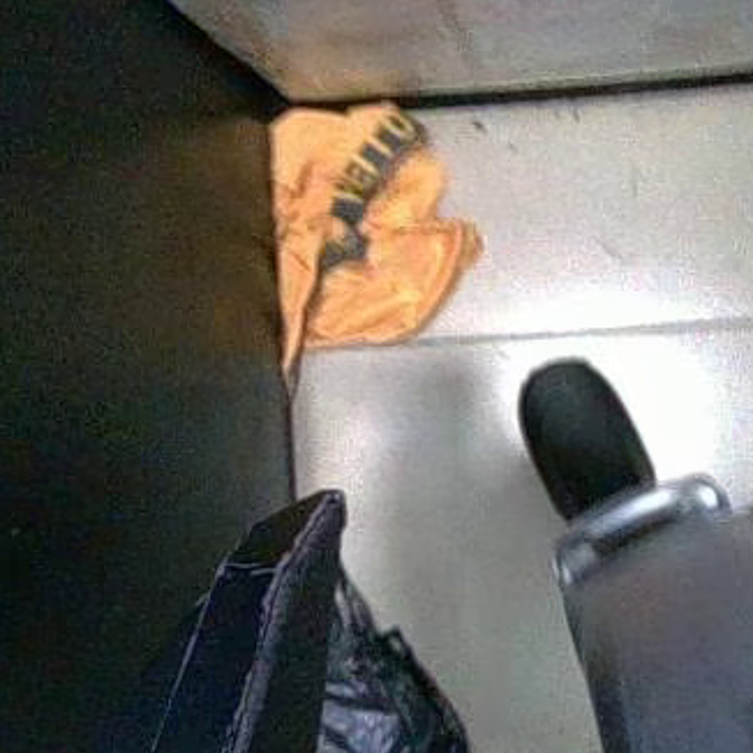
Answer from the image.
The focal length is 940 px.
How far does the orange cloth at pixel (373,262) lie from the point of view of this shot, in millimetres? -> 629
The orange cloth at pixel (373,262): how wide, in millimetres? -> 130
